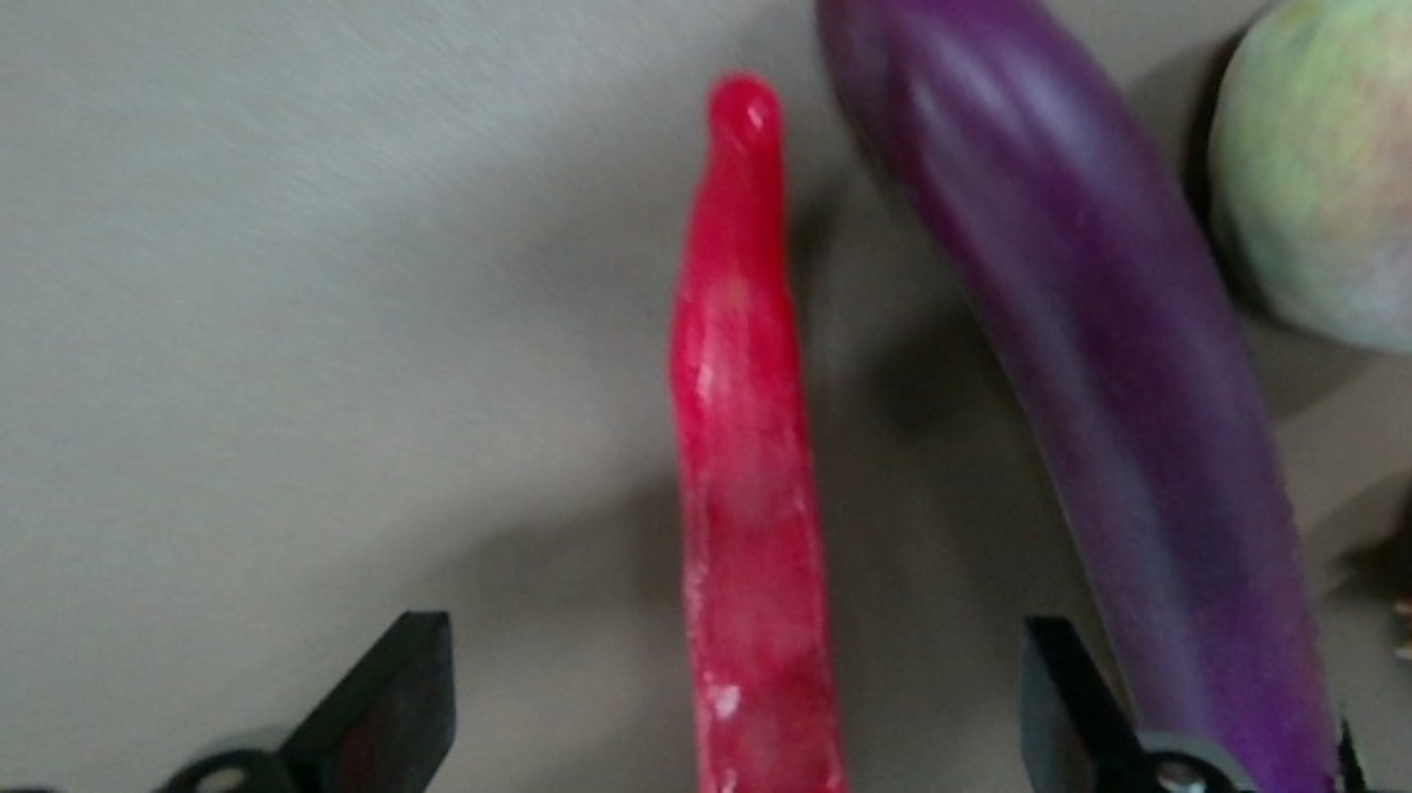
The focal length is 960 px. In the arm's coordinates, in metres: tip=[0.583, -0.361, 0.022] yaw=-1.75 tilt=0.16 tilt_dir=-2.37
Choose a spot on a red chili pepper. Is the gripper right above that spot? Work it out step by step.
Red chili pepper: at (774, 784)
Going straight down, the gripper lands at: (738, 625)
Offset right in the image: about 0.006 m
Offset up in the image: about -0.031 m
Image right, in the arm's axes = (cos(yaw), sin(yaw)) = (cos(-1.75), sin(-1.75)) = (-0.178, -0.984)
Image up, in the arm's axes = (-sin(yaw), cos(yaw)) = (0.984, -0.178)
Move = offset right * image right + offset up * image up = 0.006 * (-0.178, -0.984) + (-0.031) * (0.984, -0.178) = (-0.032, 0.000) m
New position = tip + move = (0.583, -0.361) + (-0.032, 0.000) = (0.551, -0.361) m
Distance to move = sqrt((-0.032)^2 + 0.000^2) = 0.032 m
Lined up (within 0.02 m)? 0.032 >= 0.02, so no
